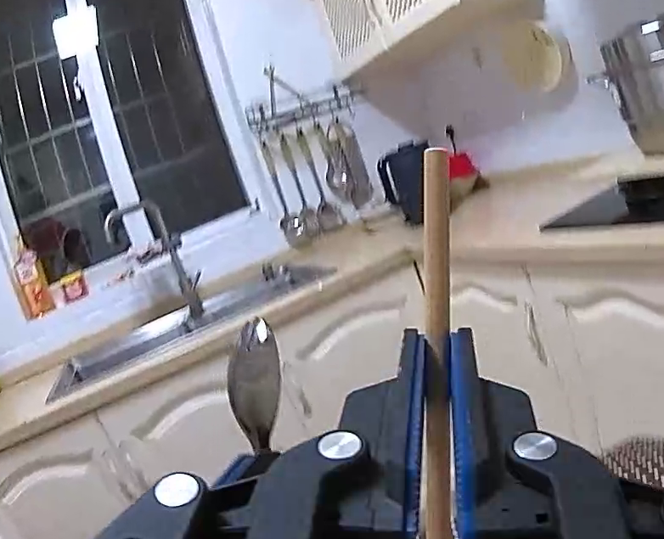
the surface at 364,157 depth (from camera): 1.91 m
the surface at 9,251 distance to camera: 1.51 m
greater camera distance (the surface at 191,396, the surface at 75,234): the surface at 75,234
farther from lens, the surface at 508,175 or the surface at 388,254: the surface at 508,175
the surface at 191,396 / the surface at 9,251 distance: 0.91 m
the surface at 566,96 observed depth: 1.35 m
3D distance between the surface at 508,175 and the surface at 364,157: 0.53 m
